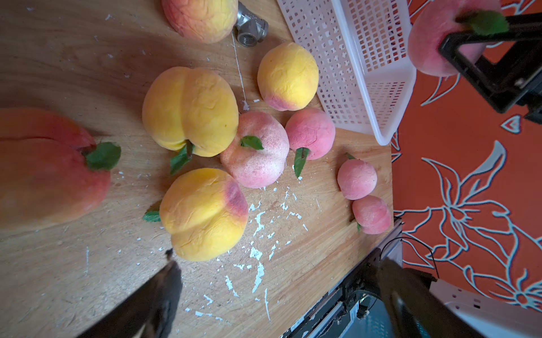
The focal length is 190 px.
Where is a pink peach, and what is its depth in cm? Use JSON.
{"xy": [255, 167], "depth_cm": 18.9}
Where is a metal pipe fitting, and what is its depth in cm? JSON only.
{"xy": [251, 26], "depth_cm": 23.6}
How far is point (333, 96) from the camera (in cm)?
31.7
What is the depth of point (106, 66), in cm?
16.7
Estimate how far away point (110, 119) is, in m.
0.169
